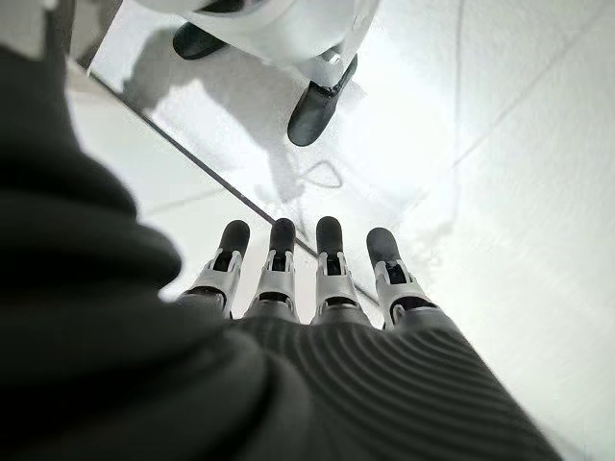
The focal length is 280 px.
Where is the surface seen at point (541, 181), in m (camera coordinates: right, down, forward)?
(0.462, -0.089, 0.510)

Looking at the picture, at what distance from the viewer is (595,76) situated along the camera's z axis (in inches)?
17.94

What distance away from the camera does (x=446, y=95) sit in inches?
19.96

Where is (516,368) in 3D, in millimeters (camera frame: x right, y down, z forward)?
(482, 282, 587)

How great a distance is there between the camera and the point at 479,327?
58.7 centimetres

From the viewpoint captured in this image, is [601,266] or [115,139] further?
[601,266]

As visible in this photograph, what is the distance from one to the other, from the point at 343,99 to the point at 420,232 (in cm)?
29.8

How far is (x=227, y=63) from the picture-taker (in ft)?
1.84

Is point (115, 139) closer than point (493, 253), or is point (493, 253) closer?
point (115, 139)

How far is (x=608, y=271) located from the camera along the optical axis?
0.52 m

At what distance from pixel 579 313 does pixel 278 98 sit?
717 mm

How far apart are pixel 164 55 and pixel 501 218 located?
0.73 meters

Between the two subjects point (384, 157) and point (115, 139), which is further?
point (384, 157)

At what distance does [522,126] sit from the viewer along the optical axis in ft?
1.63

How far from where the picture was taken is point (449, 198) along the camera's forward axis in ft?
1.79

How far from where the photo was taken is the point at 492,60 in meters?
0.48

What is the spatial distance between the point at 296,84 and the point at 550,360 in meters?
0.75

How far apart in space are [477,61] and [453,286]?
411 mm

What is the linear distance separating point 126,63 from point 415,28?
562mm

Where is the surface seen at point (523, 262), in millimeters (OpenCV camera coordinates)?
(458, 59, 546)

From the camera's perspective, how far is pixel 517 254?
1.786 ft
